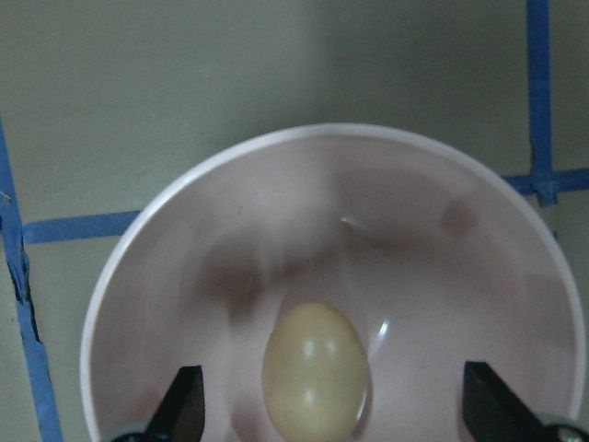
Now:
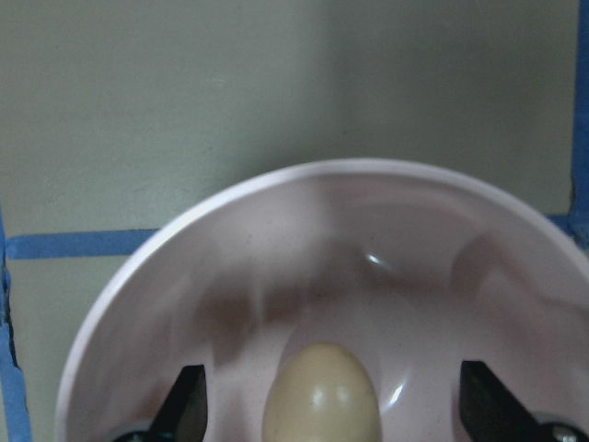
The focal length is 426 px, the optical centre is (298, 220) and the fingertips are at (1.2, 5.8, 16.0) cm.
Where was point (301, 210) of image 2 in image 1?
[286, 180]
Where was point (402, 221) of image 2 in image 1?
[378, 185]
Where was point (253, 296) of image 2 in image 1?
[247, 264]
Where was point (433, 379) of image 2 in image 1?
[415, 331]
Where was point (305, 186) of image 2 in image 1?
[290, 150]
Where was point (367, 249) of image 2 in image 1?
[349, 213]
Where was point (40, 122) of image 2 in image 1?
[48, 119]
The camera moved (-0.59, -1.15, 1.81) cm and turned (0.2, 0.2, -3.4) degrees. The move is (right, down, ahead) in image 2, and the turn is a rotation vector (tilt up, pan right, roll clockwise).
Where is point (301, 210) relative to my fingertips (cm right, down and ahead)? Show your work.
Same point in image 1: (286, 180)
Lens distortion: small
With the camera's turn undone = (286, 180) rotated by (-0.2, -0.2, 3.4) degrees = (287, 181)
Parallax in y = 181 − 210 = -29 px
Pixels from centre = 181 − 220 = -39 px
Depth = (focal length × move down − pixels from centre × move ahead) ÷ parallax = (426 × (-1.15) − (-39) × 1.81) ÷ (-29) = (-489.9 − (-70.59)) ÷ (-29) = -419.31 ÷ (-29) = 14.5 cm
Right of the camera = (x − centre x) × depth ÷ focal length = (301 − 298) × 14.5 ÷ 426 = 0.1 cm
Down from the camera = (y − centre y) × depth ÷ focal length = (210 − 220) × 14.5 ÷ 426 = -0.3 cm
Offset = (right, down, depth) − fingertips = (0.1, -0.3, 14.5) − (1.2, 5.8, 16.0) = (-1.1, -6.1, -1.5) cm
Between the fingers? no
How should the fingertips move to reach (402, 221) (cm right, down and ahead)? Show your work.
Same point in image 1: (378, 185)
Lens distortion: small
With the camera's turn undone = (378, 185) rotated by (-0.2, -0.2, 3.4) degrees = (378, 191)
Parallax in y = 191 − 221 = -30 px
Pixels from centre = 191 − 220 = -29 px
Depth = (focal length × move down − pixels from centre × move ahead) ÷ parallax = (426 × (-1.15) − (-29) × 1.81) ÷ (-30) = (-489.9 − (-52.49)) ÷ (-30) = -437.41 ÷ (-30) = 14.6 cm
Right of the camera = (x − centre x) × depth ÷ focal length = (402 − 298) × 14.6 ÷ 426 = 3.6 cm
Down from the camera = (y − centre y) × depth ÷ focal length = (221 − 220) × 14.6 ÷ 426 = 0.0 cm
Offset = (right, down, depth) − fingertips = (3.6, 0.0, 14.6) − (1.2, 5.8, 16.0) = (2.4, -5.8, -1.4) cm
Between the fingers? no
